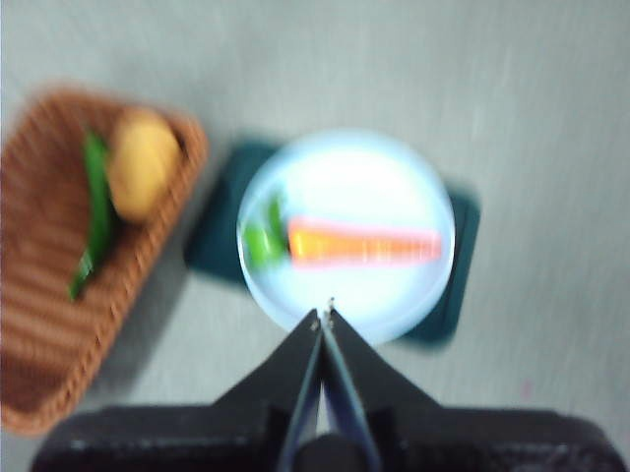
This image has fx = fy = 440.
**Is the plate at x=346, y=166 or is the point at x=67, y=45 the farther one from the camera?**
The point at x=67, y=45

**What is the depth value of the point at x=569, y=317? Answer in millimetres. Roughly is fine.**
395 mm

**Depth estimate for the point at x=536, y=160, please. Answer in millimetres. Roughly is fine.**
462 mm

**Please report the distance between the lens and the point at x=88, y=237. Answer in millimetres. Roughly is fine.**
445 mm

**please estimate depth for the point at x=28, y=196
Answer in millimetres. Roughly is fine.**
449 mm

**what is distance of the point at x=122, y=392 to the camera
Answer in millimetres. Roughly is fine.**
393 mm

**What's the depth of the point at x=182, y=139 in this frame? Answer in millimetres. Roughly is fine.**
425 mm

